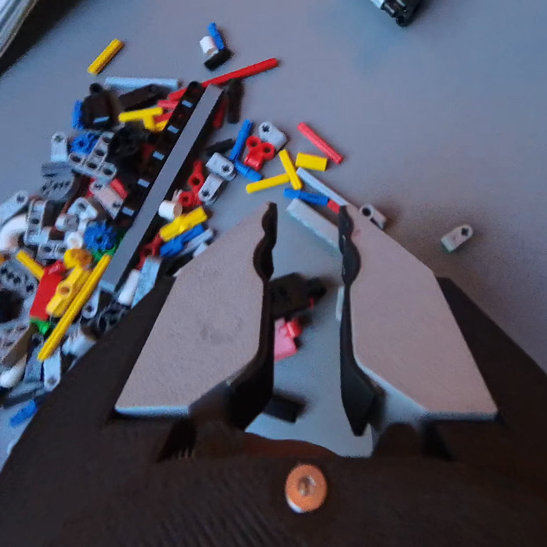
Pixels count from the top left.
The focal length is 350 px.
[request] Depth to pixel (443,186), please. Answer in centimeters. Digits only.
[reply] 18.4
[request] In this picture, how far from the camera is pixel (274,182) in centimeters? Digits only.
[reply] 18.7
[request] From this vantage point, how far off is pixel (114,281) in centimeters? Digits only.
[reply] 18.1
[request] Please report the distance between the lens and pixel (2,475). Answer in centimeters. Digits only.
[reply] 6.3
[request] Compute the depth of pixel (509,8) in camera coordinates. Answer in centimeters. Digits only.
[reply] 18.5
